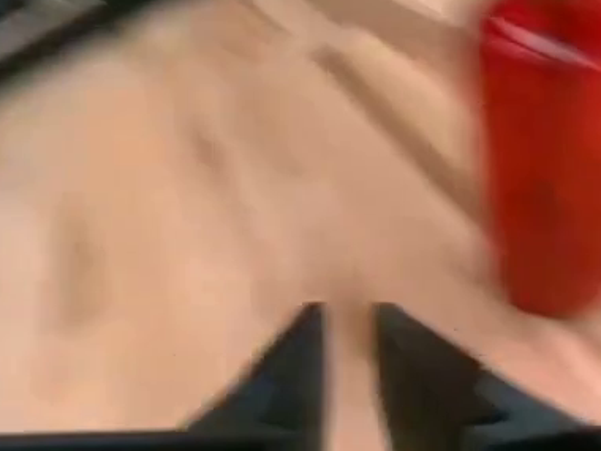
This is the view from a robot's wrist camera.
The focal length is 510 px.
Tell me which of the spot at (51, 405) and the spot at (385, 83) sits nearer to the lens.
=> the spot at (51, 405)
The spot at (79, 291) and the spot at (16, 7): which of them is farther from the lens?
=> the spot at (16, 7)
Measure how far the spot at (40, 230) and the spot at (79, 291) are from each other. A rough figure will do.
=> 87 millimetres
